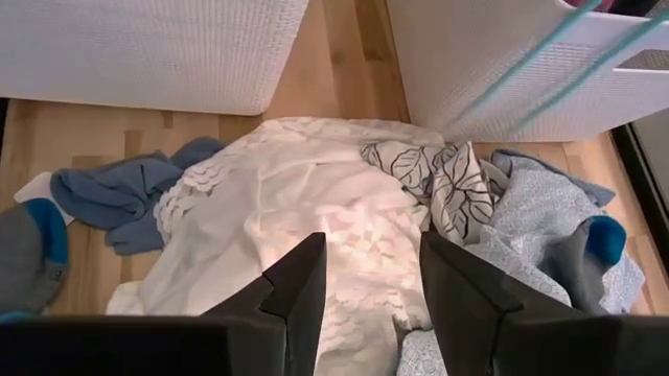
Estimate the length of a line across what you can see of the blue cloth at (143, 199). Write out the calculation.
True size ≈ 8.4 cm
Endpoints: (134, 158), (155, 248)
Apparent size = √((155 - 134)² + (248 - 158)²) = 92 px
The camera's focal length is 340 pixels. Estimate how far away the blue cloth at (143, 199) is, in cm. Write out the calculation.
Distance from the camera = focal length · true size / apparent size = 340 · 8.4 / 92 = 31.0 cm
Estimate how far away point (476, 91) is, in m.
0.29
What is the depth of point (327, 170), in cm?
32.1
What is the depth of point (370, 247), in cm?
24.8
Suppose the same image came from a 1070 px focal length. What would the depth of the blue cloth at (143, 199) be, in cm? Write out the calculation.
Distance from the camera = focal length · true size / apparent size = 1070 · 8.4 / 92 = 97.7 cm
